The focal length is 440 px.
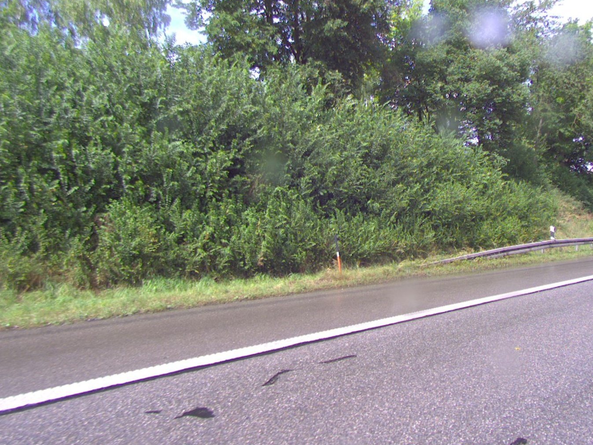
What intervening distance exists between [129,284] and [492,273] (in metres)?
9.54

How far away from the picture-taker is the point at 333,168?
14229 millimetres

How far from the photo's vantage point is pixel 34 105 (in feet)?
35.4

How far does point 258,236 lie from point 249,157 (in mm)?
2654

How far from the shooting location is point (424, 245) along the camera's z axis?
56.0ft

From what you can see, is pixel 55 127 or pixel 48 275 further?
pixel 55 127

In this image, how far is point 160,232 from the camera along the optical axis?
1083 centimetres

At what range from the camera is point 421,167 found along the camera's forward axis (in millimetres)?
18613

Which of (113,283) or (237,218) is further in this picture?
(237,218)

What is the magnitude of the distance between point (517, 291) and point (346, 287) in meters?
3.66

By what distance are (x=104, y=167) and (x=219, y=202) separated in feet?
9.19

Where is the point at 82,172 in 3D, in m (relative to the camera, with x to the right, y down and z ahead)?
(-4.85, -1.10, 10.20)

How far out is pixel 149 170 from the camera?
10.9 m

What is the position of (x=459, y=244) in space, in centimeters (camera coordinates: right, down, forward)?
(701, 90, 1846)

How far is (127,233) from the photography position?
32.6 ft

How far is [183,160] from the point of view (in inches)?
480

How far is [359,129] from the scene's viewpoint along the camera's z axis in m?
16.3

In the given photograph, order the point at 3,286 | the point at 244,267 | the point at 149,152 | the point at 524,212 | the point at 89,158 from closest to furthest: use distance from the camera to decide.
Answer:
the point at 3,286
the point at 89,158
the point at 149,152
the point at 244,267
the point at 524,212

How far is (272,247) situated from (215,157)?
286 centimetres

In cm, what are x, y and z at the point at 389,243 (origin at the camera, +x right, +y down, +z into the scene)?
(337, 74, 1562)

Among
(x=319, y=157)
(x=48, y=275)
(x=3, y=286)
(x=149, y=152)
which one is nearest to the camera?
(x=3, y=286)

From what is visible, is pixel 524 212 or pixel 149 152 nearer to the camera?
pixel 149 152

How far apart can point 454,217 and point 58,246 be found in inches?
575
